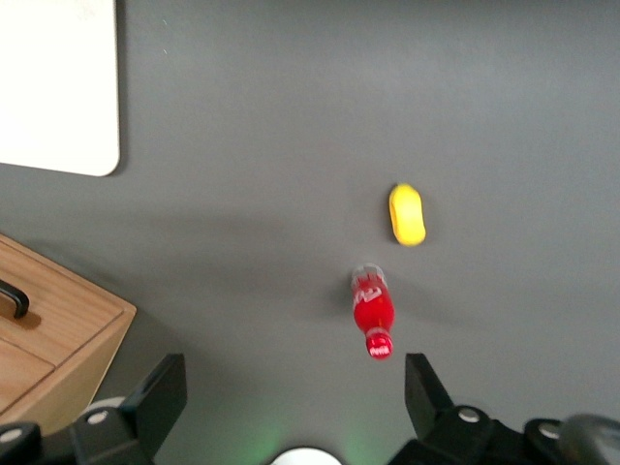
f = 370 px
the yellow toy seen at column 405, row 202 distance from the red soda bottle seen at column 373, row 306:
14.7 centimeters
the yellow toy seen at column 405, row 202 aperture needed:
4.2 centimeters
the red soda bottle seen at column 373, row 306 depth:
45.3 centimeters
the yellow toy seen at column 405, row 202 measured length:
8.4 centimeters
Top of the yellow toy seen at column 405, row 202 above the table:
4.3 centimeters
